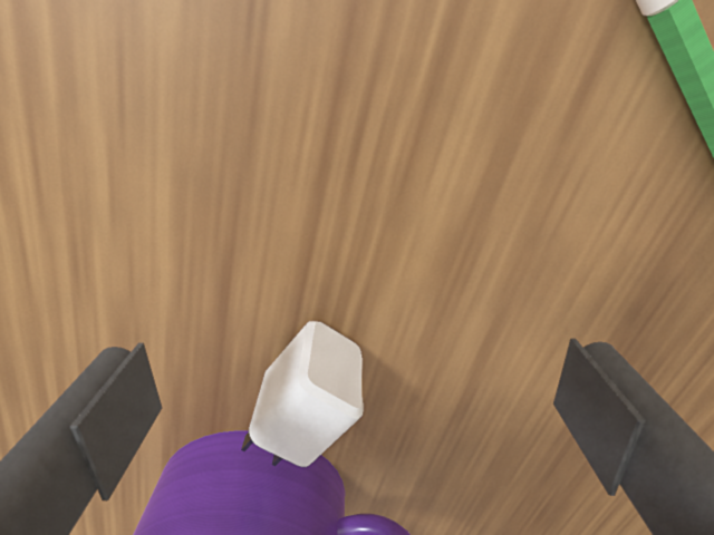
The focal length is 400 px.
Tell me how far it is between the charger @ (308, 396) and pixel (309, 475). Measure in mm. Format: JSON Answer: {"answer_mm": 71}
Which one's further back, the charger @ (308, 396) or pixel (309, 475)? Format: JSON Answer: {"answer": "pixel (309, 475)"}
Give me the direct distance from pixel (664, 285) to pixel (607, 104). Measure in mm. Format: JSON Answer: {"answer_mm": 70}
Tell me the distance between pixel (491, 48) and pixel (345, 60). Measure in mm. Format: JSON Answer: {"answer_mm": 39}
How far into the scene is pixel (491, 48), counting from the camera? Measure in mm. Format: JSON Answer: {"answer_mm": 107}
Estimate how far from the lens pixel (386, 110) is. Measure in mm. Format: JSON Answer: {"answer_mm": 114}
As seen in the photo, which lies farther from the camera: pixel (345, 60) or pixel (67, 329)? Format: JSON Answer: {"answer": "pixel (67, 329)"}
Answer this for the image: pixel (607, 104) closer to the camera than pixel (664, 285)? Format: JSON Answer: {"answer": true}
